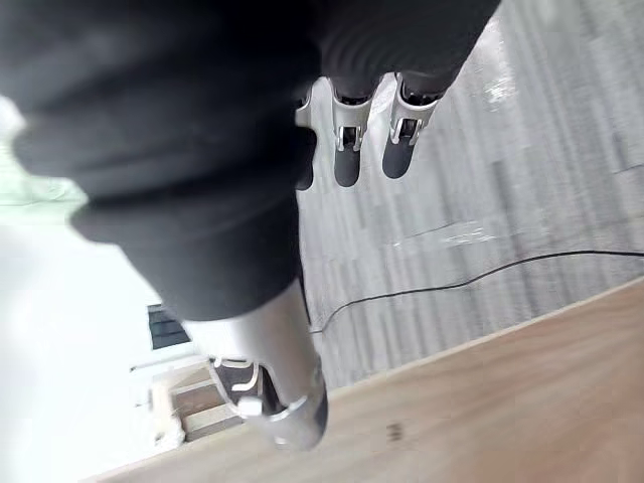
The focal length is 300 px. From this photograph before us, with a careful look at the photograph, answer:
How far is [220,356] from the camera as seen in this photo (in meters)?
0.066

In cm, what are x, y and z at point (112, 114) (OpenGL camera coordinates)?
(-2.7, 1.9, -4.0)

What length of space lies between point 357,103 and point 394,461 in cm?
19.7

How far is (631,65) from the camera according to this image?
484 mm

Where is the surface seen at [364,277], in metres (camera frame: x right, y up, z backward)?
(0.196, -0.090, -1.177)

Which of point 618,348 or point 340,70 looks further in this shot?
point 618,348

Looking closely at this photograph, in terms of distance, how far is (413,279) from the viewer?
0.967 m

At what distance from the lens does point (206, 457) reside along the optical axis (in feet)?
0.457

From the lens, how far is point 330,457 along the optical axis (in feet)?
0.536

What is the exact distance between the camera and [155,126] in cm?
4.2

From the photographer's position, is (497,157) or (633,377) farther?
(497,157)

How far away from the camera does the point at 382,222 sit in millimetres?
1061

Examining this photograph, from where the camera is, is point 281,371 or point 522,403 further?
point 522,403

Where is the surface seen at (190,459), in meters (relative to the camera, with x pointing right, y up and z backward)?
(-0.056, -0.093, -0.137)

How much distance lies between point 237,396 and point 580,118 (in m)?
0.765

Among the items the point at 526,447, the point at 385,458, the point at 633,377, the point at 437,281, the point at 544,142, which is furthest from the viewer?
the point at 437,281

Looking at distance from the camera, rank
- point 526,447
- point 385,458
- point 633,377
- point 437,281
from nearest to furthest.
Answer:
point 385,458
point 526,447
point 633,377
point 437,281

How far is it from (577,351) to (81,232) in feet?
1.282

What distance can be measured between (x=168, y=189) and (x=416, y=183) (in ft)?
3.140

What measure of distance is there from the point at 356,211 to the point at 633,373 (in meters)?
0.933

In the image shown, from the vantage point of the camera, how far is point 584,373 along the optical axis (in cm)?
28.2

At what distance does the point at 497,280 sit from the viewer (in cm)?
73.2

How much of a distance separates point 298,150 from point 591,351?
1.269 feet
